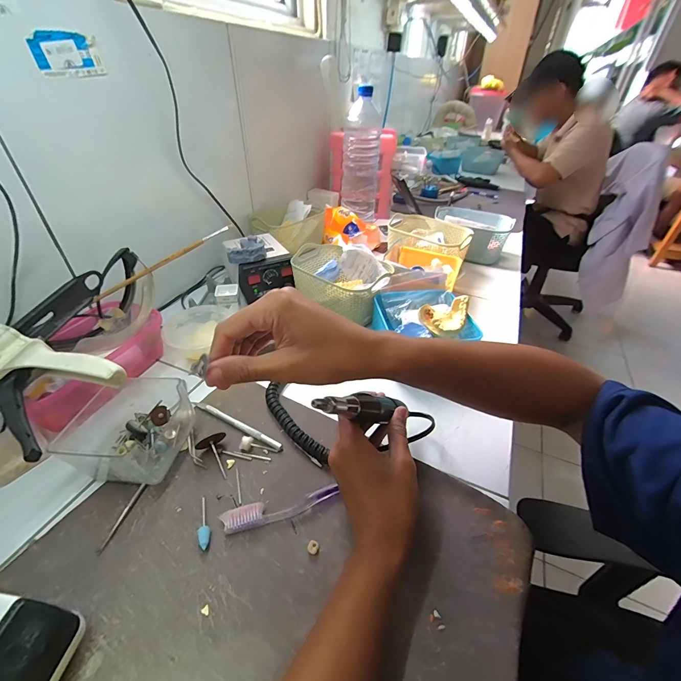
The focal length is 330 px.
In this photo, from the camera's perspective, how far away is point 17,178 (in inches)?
14.53

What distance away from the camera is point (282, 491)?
338 mm

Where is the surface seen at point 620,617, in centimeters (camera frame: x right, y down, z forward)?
(46.5, 46.1, 54.9)

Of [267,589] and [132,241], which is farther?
[132,241]

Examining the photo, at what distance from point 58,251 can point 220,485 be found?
363 mm

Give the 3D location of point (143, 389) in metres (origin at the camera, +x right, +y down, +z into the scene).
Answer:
(-0.224, 0.056, 0.377)

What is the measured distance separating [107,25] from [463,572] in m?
0.703

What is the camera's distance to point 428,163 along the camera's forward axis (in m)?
1.310

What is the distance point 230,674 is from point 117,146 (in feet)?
1.960

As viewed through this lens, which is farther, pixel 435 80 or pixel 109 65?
pixel 435 80

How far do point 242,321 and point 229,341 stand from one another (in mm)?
18

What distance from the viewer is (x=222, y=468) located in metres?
0.353

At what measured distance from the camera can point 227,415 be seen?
15.87 inches

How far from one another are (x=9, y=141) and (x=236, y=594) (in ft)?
1.664

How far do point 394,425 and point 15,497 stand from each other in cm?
41.5

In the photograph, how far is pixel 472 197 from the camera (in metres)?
1.124

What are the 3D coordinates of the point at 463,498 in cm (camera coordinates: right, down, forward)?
(12.5, 16.0, 33.5)

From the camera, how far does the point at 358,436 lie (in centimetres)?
29.4

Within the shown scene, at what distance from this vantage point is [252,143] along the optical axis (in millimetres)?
839

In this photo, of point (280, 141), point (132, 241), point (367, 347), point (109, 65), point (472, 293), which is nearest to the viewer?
point (367, 347)

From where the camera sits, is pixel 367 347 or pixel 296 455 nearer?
pixel 367 347

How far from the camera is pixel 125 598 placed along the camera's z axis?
0.877 ft

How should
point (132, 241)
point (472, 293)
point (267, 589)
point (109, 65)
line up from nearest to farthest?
point (267, 589), point (109, 65), point (132, 241), point (472, 293)
